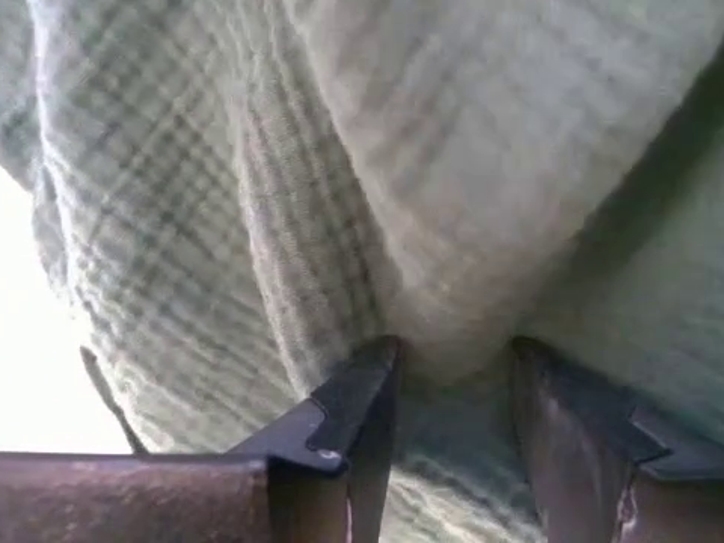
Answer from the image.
What's the distance from my viewpoint to the spot at pixel <673, 460> (centimeters)? Tell me briefly.

I'd estimate 5.5 centimetres.

distance from camera to the spot at pixel <230, 346> (centimeters)? Tell me briefly.

Close to 11.8 centimetres.

How far is the spot at pixel <131, 309> from me, looking through this camera (centimeters)? Tell me briefly.

That's 11.6 centimetres.

Distance of the spot at pixel <187, 276> from the lens (centimeters)? Tell me briefly.

Around 11.6 centimetres.

Find the distance between the spot at pixel <106, 162> and the camera. Report lengths in centimeters. Tell me briefly.

The camera is 11.2 centimetres from the spot at pixel <106, 162>.

In this picture, how far from the camera is the spot at pixel <205, 246> (centimeters)? Tell me briefly.

Depth: 11.5 centimetres.

